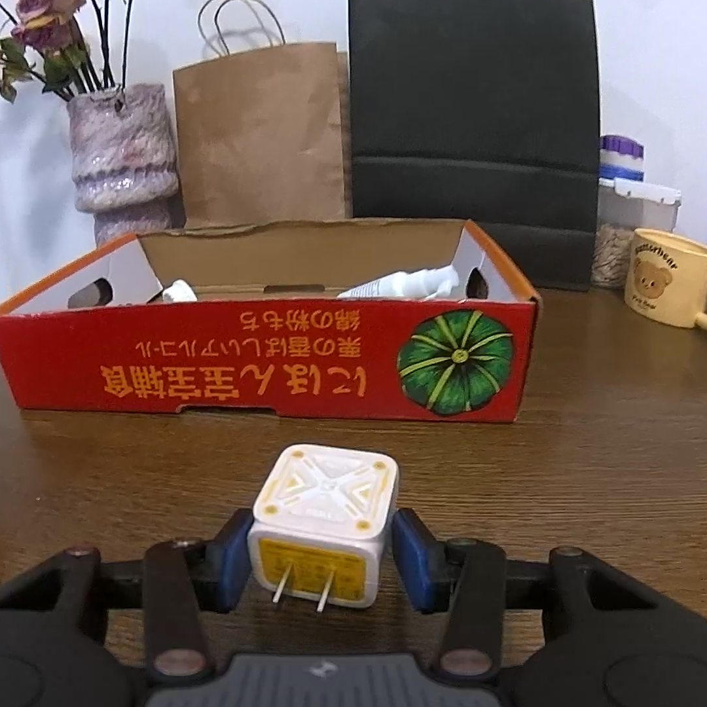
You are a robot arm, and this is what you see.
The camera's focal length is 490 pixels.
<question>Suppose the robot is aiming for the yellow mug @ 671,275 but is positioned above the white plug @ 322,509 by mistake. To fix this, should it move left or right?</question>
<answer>Right</answer>
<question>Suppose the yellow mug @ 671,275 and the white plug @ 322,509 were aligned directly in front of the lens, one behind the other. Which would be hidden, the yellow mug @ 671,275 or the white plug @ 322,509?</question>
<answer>The yellow mug</answer>
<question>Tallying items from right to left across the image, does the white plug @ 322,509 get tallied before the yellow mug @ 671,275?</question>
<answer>No</answer>
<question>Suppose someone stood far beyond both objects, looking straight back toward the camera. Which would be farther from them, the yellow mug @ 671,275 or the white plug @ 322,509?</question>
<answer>The white plug</answer>
